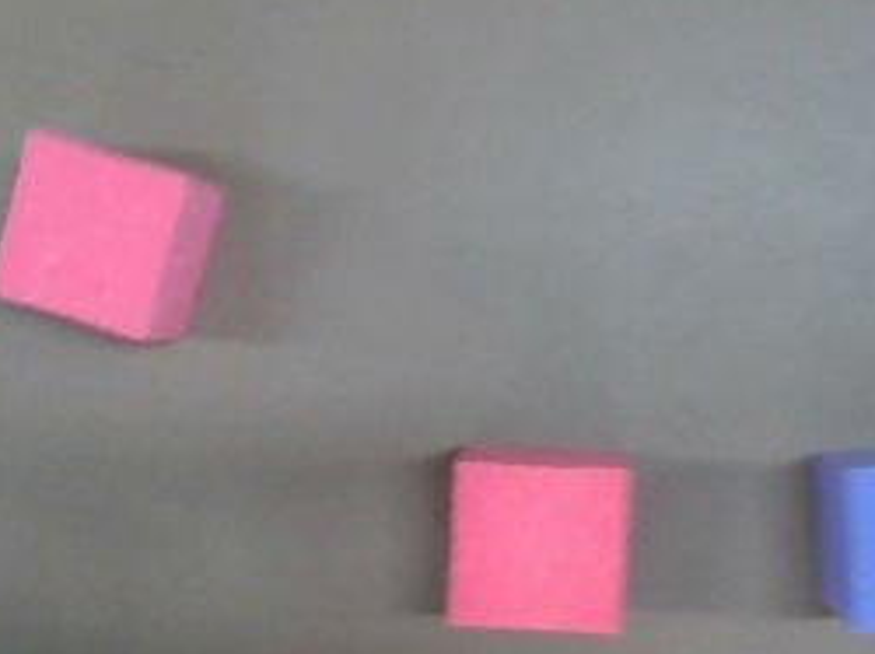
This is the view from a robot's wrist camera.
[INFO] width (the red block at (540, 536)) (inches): 2.5
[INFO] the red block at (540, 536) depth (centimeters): 48.0
